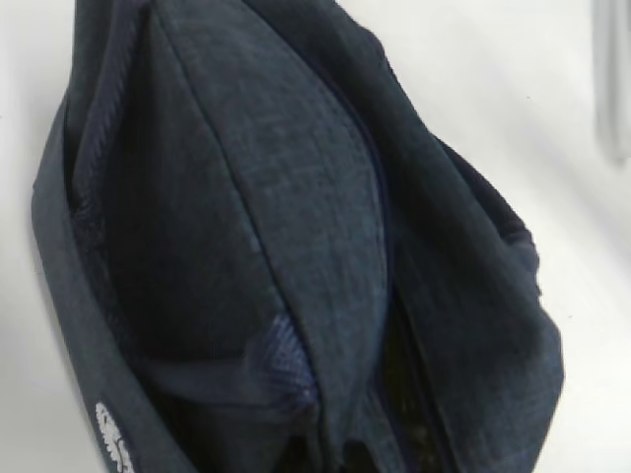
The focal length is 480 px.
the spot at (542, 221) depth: 46.0 cm
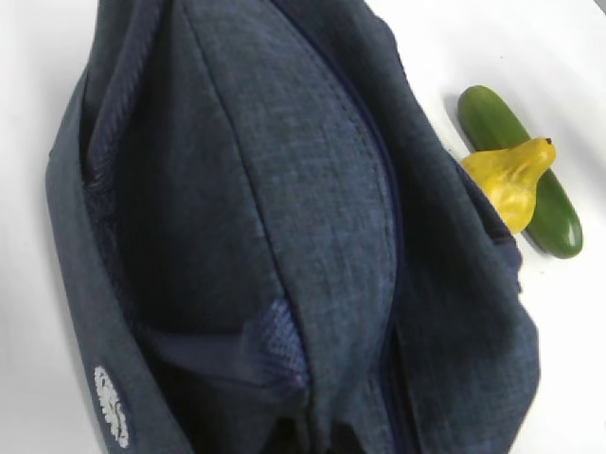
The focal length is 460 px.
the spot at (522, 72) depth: 54.3 cm
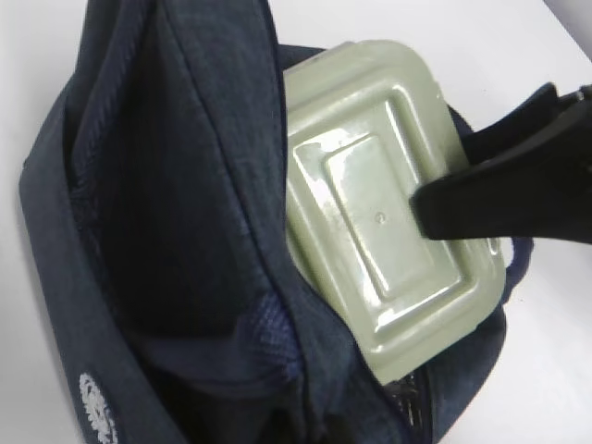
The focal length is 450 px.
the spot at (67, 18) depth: 37.1 cm
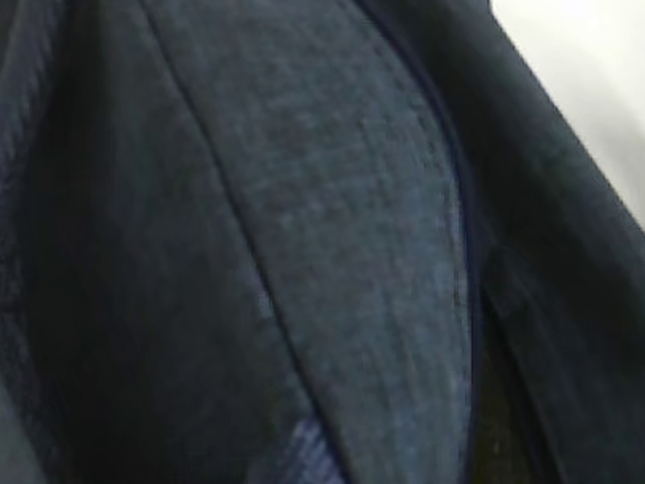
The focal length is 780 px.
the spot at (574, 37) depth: 50.6 cm
